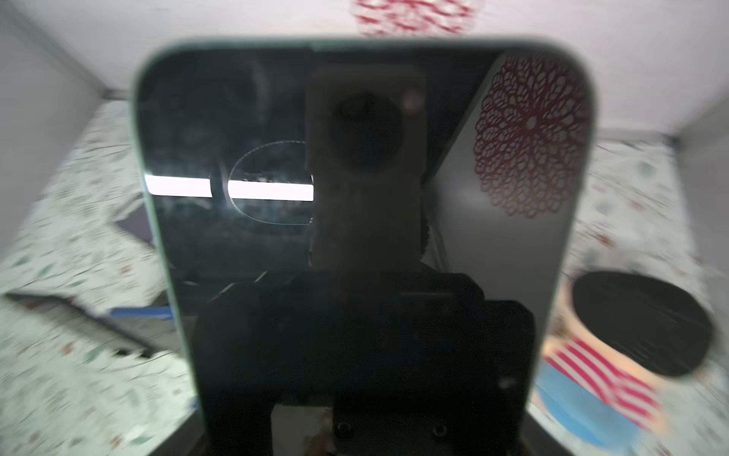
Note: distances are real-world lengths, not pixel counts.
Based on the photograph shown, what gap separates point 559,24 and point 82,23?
0.80 m

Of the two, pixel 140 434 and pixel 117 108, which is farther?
pixel 117 108

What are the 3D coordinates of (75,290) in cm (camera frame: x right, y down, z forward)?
(-48.2, 11.0, 42.7)

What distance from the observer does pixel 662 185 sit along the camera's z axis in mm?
376

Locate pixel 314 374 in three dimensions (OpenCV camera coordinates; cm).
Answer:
(-1.0, 3.1, 5.5)

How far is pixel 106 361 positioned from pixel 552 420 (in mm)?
610

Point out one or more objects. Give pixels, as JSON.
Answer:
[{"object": "dark-screened phone", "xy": [363, 178]}]

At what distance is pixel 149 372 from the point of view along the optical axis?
36.8cm

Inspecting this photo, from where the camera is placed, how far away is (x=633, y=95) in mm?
390

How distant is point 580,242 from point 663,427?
0.20m

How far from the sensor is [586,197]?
0.38 metres

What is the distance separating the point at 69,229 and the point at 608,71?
93.2 centimetres

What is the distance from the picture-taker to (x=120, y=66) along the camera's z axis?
21.97 inches

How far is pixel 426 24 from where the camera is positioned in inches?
14.35

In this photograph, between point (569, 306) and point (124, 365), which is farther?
point (124, 365)

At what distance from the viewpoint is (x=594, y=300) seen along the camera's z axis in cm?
27.4

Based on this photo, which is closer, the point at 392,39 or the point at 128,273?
the point at 392,39

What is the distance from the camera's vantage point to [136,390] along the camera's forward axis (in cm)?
36.2
